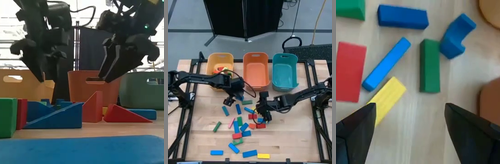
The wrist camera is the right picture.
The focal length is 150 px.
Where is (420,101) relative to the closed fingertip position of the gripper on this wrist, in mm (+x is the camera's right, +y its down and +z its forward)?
(8, 7, 90)

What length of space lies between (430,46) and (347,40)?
11.0 cm

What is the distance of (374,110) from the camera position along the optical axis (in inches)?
3.75

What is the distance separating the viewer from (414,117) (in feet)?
0.627

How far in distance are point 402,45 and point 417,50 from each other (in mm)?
41

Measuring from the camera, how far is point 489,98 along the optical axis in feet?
0.731

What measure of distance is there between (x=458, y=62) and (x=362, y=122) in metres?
0.201

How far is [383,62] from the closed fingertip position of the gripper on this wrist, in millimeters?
75

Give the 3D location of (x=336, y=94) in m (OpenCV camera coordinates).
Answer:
(-0.088, 0.014, 0.149)

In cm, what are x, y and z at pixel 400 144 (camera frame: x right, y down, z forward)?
(-2.2, 7.5, 17.5)

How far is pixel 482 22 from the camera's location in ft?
0.959

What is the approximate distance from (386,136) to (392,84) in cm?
6.1

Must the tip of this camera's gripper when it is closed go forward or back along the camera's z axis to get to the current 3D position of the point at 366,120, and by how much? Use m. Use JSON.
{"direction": "back", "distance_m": 0.031}

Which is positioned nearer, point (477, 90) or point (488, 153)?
point (488, 153)

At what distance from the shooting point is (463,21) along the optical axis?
0.230m

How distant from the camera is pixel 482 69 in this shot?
0.266 meters

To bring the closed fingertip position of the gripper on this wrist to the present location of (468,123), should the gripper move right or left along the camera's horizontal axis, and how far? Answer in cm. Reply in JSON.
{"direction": "right", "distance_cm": 3.1}

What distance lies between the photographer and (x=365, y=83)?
5.92 inches

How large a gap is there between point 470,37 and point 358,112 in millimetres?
243

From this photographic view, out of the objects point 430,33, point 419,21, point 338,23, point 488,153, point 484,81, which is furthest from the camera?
point 484,81

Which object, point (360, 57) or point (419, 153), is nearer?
point (360, 57)

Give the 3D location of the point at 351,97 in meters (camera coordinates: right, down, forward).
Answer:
(-0.074, 0.017, 0.155)

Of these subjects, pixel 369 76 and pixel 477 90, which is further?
pixel 477 90

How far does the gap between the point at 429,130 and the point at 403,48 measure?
111mm

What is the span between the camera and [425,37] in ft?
0.740

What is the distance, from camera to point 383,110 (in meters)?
0.161

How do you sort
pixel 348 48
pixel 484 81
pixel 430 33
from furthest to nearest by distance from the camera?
pixel 484 81, pixel 430 33, pixel 348 48
